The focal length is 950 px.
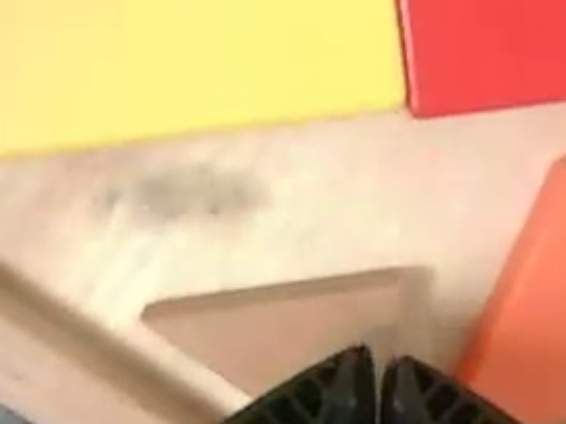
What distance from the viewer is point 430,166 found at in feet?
0.45

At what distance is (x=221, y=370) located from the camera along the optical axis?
142 mm

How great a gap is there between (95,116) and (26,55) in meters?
0.01

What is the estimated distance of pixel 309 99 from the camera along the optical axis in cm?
12.8

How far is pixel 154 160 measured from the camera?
0.445 feet

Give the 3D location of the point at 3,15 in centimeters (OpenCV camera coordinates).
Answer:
(-3.5, -2.5, 12.6)

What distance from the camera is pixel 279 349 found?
141 mm

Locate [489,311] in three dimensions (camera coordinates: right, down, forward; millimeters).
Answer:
(31, 15, 139)

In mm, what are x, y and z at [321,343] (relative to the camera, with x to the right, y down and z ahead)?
(6, 19, 141)

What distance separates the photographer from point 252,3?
125 mm

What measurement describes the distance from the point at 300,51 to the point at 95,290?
1.78 inches

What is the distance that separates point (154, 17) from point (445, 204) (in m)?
0.05

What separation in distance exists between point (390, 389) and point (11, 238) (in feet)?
0.19

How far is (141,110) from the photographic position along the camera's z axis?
0.13 m

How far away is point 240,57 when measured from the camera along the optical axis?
0.13 meters

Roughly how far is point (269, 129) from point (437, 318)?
0.04 meters

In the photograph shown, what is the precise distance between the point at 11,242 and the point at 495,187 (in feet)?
0.22

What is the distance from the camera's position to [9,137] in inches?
5.09
